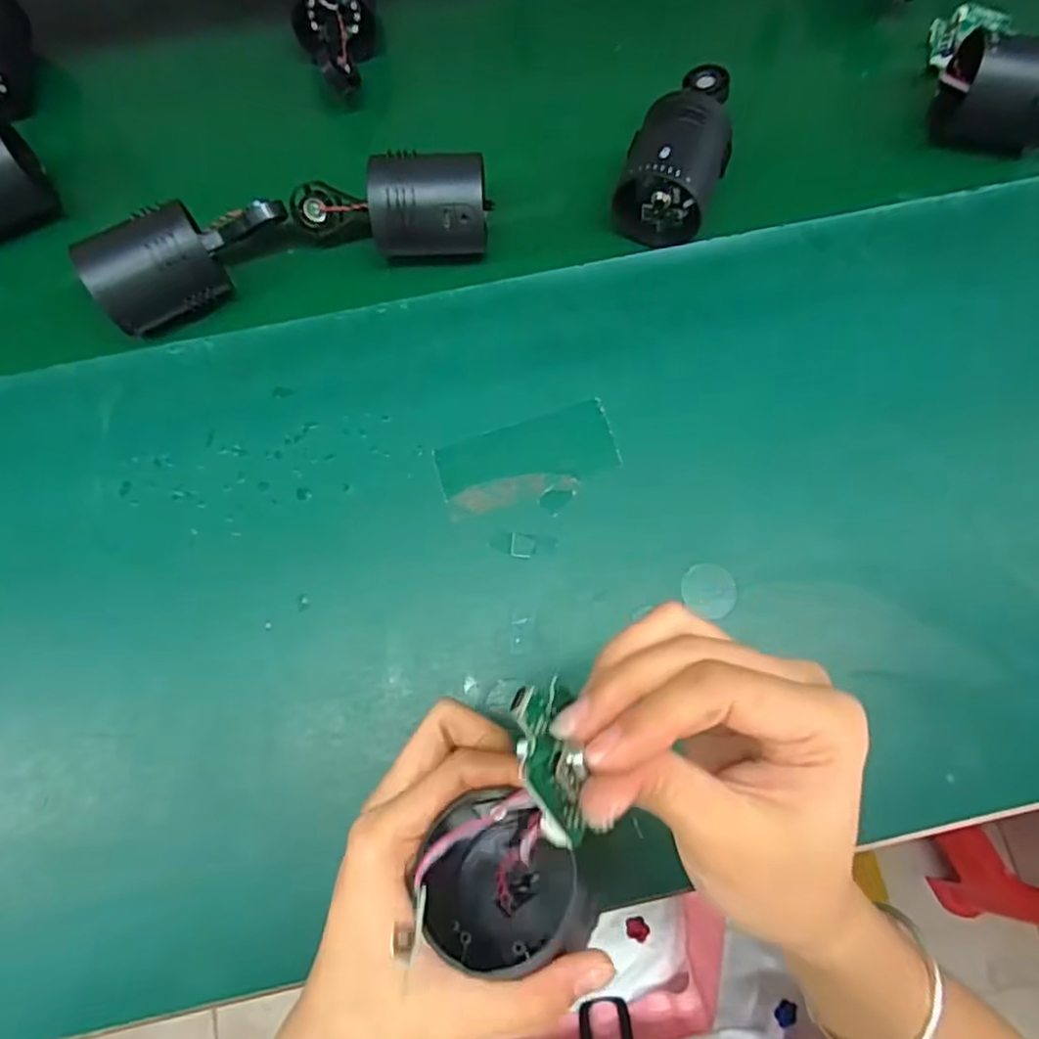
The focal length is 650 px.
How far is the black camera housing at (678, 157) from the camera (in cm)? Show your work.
Opposite edges: (719, 65), (640, 244)
True size ≈ 11.9 cm
Size in pixels = √((719 − 640)² + (244 − 65)²) = 196 px
Distance = focal length × true size / size in pixels = 650 × 11.9 / 196 = 39.5 cm
